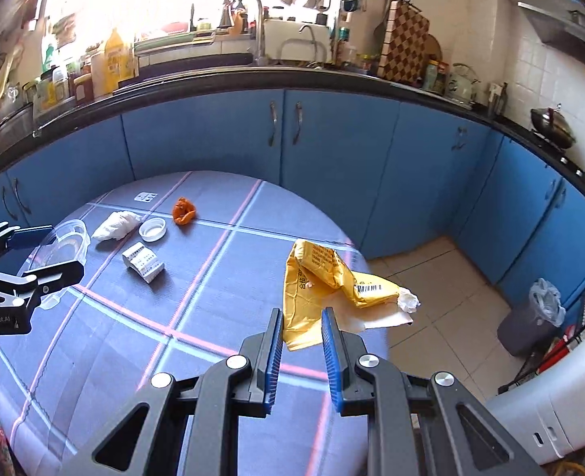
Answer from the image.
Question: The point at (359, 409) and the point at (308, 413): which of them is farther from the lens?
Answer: the point at (308, 413)

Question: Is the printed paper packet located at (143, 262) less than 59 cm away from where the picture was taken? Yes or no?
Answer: yes

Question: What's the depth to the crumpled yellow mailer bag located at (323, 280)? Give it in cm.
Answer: 13 cm

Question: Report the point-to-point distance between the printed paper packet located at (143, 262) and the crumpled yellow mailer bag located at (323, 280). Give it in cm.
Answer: 23 cm

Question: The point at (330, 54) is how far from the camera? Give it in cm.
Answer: 85 cm

